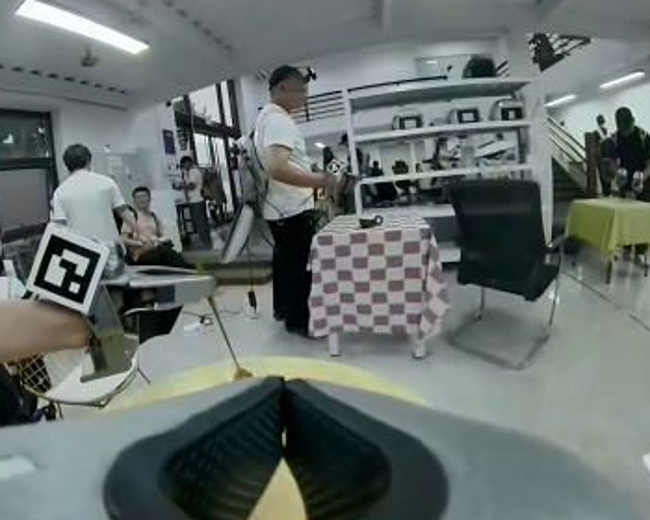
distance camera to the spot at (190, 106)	16.3 ft
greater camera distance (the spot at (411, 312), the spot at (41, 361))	The spot at (411, 312)
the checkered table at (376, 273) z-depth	5.0 ft
